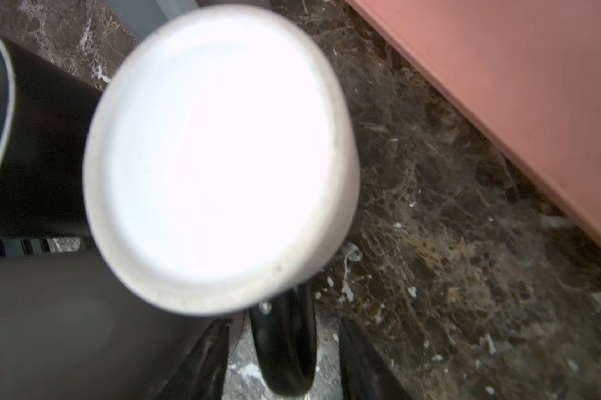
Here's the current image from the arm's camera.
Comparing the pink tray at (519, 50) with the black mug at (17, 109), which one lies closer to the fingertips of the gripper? The black mug.
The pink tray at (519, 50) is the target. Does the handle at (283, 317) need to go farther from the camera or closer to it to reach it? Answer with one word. Farther.
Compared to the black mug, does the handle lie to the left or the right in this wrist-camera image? Right.
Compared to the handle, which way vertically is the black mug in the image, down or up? Up.
